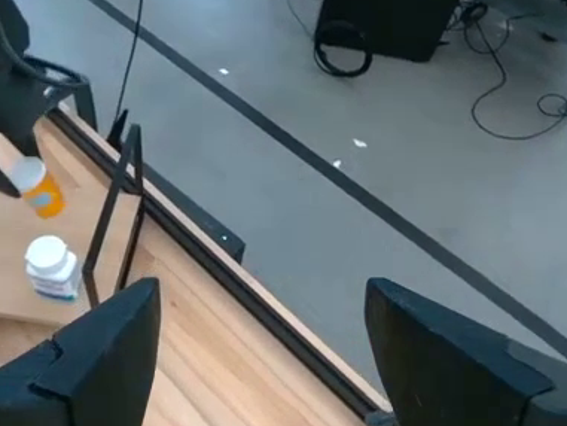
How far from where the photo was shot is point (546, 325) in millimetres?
1768

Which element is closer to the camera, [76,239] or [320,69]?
[76,239]

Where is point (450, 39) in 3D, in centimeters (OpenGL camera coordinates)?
(89.3, 94.5, -275.6)

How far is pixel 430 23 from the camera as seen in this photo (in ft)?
7.839

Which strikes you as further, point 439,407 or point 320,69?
point 320,69

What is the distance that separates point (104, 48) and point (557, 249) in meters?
2.123

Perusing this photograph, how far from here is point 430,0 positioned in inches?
90.47

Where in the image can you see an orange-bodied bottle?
[42,189]

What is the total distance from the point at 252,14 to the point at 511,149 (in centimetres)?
145.0

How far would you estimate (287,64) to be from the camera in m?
2.388

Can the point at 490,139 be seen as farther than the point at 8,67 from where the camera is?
Yes

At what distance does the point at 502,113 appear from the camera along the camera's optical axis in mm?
2444

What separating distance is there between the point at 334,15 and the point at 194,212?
1613mm

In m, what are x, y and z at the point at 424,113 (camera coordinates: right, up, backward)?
(0.643, 0.459, -2.338)

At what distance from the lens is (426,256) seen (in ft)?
6.049

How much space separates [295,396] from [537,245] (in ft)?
5.575

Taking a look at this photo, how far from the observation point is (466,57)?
8.807 feet

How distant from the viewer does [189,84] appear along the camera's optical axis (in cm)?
218.0
